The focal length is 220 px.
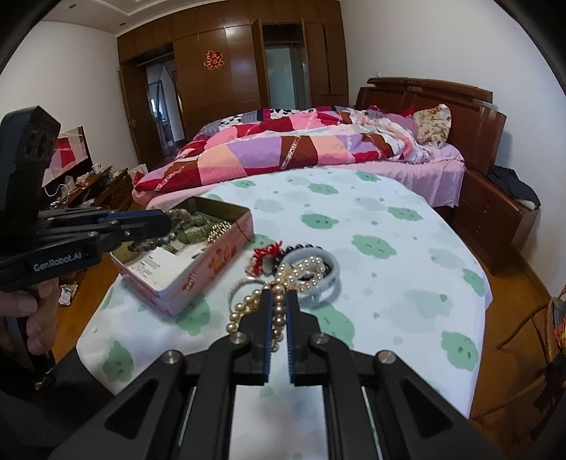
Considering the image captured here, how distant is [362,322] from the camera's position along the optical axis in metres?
0.211

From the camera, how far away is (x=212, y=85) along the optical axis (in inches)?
98.61

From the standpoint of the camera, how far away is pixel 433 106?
3.724 feet

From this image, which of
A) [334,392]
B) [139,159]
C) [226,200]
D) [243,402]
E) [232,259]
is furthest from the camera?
[139,159]

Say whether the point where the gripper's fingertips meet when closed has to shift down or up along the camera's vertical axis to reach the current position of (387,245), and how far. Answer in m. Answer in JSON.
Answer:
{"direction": "up", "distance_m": 0.031}

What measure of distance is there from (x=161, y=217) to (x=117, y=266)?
202mm

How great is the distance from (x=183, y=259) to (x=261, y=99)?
325.3cm

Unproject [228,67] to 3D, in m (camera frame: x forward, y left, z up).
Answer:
(2.369, 0.702, 2.569)

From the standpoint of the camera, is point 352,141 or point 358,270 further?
point 352,141

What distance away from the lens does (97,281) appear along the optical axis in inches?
44.16

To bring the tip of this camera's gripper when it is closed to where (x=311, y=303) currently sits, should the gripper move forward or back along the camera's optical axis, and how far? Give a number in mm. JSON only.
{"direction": "forward", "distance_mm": 116}

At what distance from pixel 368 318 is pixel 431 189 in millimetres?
1195

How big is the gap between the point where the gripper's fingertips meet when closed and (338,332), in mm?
117

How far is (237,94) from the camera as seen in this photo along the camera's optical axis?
2.673 m

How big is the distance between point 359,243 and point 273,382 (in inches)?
9.15

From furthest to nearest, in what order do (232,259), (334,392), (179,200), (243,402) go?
(179,200), (232,259), (243,402), (334,392)

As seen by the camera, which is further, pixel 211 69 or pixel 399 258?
pixel 211 69

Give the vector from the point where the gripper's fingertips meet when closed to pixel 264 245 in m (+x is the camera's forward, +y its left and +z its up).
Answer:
(0.209, 0.020, 0.031)

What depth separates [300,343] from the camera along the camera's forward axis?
0.257 feet

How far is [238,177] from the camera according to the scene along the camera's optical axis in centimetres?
94.1

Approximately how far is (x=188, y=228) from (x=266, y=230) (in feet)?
0.492

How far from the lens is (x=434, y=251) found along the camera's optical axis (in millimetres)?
269

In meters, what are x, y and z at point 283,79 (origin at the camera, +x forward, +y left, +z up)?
(3.187, -0.125, 2.983)

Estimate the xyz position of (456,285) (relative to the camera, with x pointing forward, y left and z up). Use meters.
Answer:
(0.212, -0.241, -0.058)

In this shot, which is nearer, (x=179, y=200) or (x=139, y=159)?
(x=179, y=200)

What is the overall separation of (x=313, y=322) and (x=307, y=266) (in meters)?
0.107

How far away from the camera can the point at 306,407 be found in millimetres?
147
